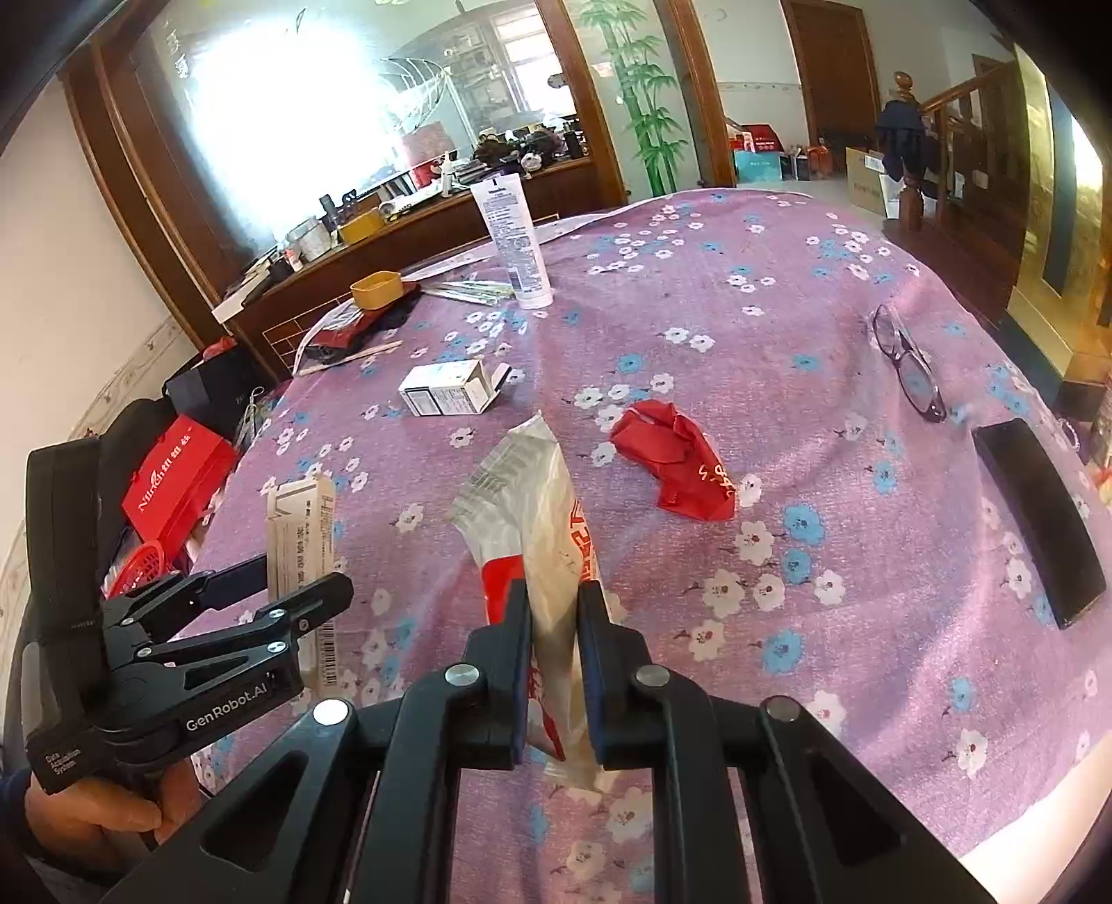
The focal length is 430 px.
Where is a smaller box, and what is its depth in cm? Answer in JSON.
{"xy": [453, 387], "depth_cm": 34.6}
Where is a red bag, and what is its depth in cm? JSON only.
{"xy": [187, 466], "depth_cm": 80.2}
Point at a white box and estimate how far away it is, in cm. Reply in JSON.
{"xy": [303, 506], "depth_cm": 19.2}
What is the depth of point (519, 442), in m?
0.13
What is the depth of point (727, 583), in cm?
20.9
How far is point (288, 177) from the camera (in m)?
0.91
